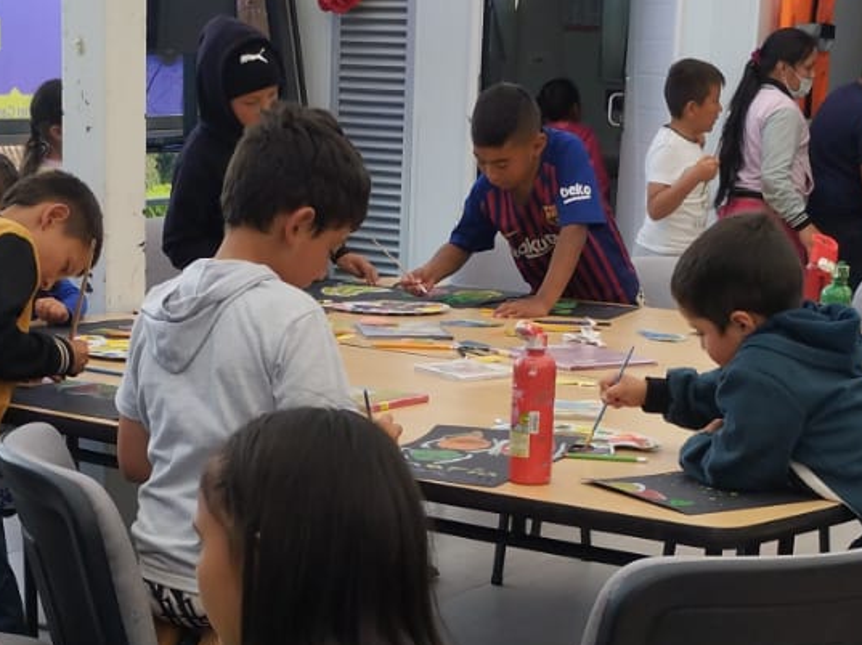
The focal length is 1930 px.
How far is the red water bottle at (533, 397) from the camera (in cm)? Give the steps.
Endpoints: (536, 327), (529, 487)
True span ≈ 26.3 cm
Apparent span = √((536 - 529)² + (487 - 327)²) = 160 px
Distance from the camera = focal length · true span / apparent span = 1930 · 26.3 / 160 = 317.2 cm
